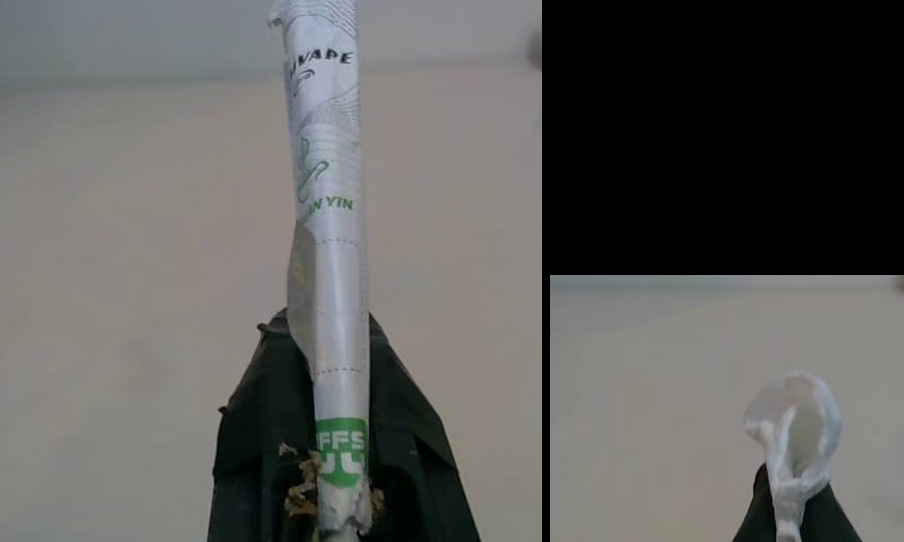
**How far does the surface at (556,409) lie from the point of view of this shot? (in centimeters) Leave out the unit.**
38.5

**For this image, is the camera closer to the surface at (842,298) or not, when compared with the surface at (829,435)? (yes/no)**
No

**What is the depth value of the surface at (728,297)? (in centimeters) Leave out the unit.**
79.1

**What's the range from the camera to the surface at (593,404)? (in centimeters) Leave out the unit.**
39.4

**How much farther into the scene does the surface at (634,286) lie than the surface at (560,465)? (in centimeters) Leave out the unit.**
56.0

**Distance from the surface at (842,298) to the surface at (728,297)? (in centimeters) Leave out the unit.**
24.8

**How far is the surface at (593,404) from the surface at (634,286)? (in centimeters) Leave out the unit.**
54.9

